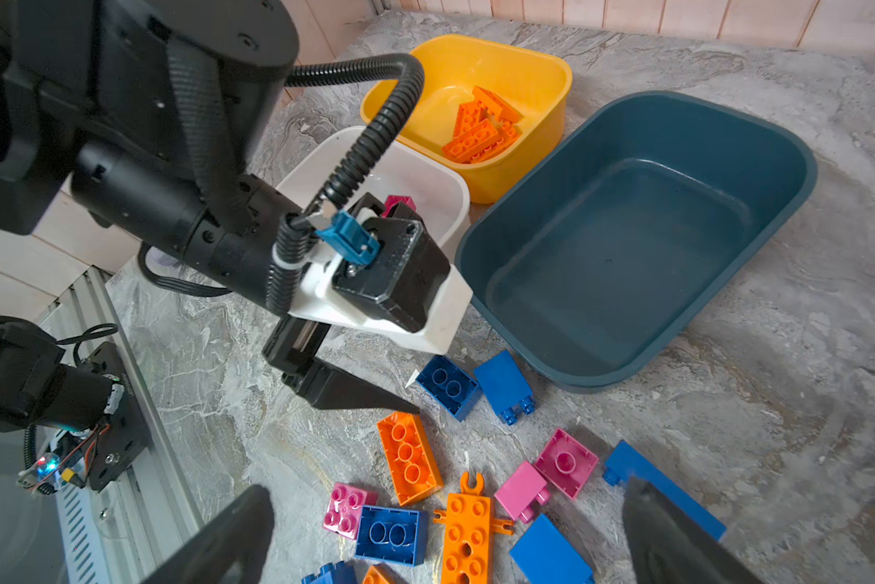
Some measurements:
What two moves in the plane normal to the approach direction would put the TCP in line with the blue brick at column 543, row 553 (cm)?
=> Jog 6.4 cm to the right and 14.0 cm down.
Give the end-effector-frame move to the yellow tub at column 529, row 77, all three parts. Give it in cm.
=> Estimate: 10.6 cm to the right, 11.7 cm up and 41.3 cm forward.
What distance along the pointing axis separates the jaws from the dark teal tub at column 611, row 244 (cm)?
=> The dark teal tub at column 611, row 244: 24.9 cm.
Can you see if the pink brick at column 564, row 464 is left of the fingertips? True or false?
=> False
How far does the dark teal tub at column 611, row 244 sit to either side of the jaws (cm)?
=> Should be 15.9 cm to the right.
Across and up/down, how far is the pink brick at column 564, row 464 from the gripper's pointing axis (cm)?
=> To line the gripper up with the pink brick at column 564, row 464 in its own frame, it should move 8.8 cm to the right and 12.1 cm down.
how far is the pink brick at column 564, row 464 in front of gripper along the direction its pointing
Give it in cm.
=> About 11.2 cm along the axis.
